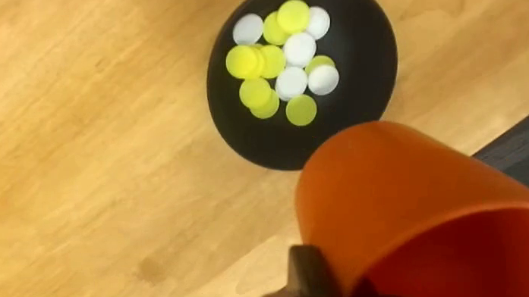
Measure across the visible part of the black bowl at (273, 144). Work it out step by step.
Actual span ≈ 16.8 cm
Opposite edges: (214, 121), (384, 13)
Span in pixels = sqrt((384 - 214)^2 + (121 - 13)^2) = 201 px
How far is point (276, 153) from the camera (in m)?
0.529
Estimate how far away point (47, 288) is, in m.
0.618
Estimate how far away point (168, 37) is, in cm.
50.5
